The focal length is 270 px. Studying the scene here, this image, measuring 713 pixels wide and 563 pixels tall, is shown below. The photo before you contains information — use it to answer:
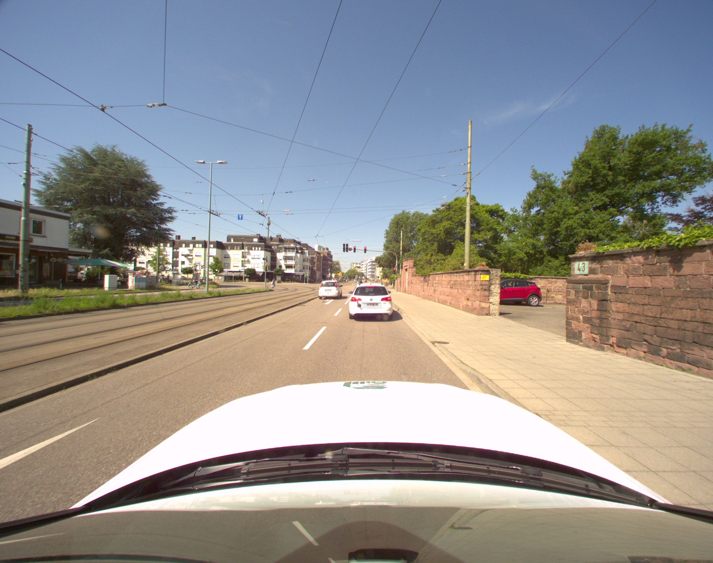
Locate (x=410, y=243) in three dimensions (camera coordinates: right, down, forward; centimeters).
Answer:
(880, -653, 4837)

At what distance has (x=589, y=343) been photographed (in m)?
5.89

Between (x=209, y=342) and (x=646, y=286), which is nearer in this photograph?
(x=646, y=286)

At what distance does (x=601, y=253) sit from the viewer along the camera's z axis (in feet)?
18.3

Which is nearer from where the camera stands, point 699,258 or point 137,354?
point 699,258

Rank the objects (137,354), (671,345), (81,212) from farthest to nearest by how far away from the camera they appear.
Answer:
(81,212) → (137,354) → (671,345)

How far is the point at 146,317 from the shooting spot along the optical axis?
1000 cm

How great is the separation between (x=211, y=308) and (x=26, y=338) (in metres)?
7.13

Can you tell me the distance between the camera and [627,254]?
5164 millimetres

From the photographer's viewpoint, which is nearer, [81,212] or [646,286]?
[646,286]

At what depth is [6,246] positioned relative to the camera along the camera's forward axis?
2096cm

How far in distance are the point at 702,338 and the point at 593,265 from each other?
224cm

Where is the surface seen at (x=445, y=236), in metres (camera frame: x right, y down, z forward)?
(10.20, -5.24, 32.42)

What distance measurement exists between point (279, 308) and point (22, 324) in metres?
8.49

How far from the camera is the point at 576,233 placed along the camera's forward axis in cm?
2462

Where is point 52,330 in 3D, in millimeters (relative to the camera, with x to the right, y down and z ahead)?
(-8657, 1386, 7464)

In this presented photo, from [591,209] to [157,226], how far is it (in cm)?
5650

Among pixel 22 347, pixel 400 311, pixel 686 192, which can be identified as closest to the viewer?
pixel 22 347

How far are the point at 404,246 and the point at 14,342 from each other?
45501mm

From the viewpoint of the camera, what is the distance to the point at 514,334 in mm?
7295

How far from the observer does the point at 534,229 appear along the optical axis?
29.5 meters

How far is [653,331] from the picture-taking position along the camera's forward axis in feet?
15.1

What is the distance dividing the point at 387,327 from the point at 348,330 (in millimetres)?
1413
